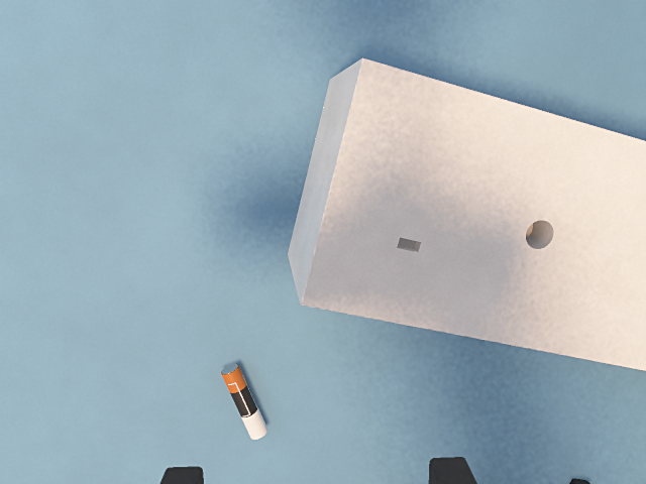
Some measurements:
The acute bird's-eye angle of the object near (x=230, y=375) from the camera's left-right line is 70°.
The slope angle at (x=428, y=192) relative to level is 0°.
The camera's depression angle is 75°.
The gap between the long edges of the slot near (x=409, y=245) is 4 mm.
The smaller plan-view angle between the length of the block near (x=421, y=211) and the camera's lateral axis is 14°.
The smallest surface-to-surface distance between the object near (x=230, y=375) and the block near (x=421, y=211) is 67 mm.
